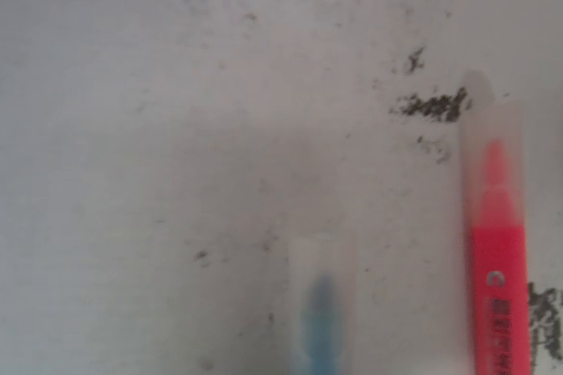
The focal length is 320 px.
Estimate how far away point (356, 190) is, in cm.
9.9
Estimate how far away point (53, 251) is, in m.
0.079
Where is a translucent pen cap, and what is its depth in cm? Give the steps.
Position in the image: (491, 128)
Edges: (489, 105), (493, 225)
Size in the image = sqrt((493 - 489)**2 + (225 - 105)**2) = 120 px
True size ~ 3.9 cm
Depth = focal length * true size / size in the image = 320 * 3.9 / 120 = 10.4 cm
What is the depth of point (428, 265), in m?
0.107
